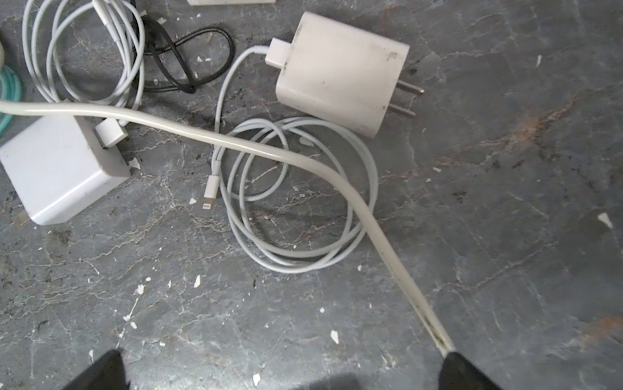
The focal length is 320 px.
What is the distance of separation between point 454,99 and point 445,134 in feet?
0.065

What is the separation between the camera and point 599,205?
0.180 m

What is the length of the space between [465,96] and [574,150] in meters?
0.061

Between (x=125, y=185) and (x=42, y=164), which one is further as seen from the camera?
(x=125, y=185)

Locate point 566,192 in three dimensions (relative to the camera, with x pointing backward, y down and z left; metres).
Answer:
(-0.181, -0.002, -0.134)

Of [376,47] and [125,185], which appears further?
[125,185]

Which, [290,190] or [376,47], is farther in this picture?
[290,190]

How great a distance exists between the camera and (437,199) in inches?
7.24

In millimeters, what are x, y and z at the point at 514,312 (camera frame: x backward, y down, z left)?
(-179, 57, -105)

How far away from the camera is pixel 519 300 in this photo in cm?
18.0

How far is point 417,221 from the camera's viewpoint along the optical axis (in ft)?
0.603

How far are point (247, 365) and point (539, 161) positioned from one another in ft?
0.634

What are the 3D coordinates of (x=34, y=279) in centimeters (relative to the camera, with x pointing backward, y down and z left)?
(-19.2, 5.1, 18.0)

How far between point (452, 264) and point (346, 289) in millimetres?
59

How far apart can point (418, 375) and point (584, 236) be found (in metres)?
0.110

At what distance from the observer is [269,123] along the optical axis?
181 mm

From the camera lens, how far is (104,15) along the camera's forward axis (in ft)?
0.558

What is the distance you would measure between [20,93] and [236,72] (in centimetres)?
15.2

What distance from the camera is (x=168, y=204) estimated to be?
7.52 inches

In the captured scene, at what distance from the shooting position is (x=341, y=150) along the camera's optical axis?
0.188 m

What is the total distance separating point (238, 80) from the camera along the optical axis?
0.193 metres
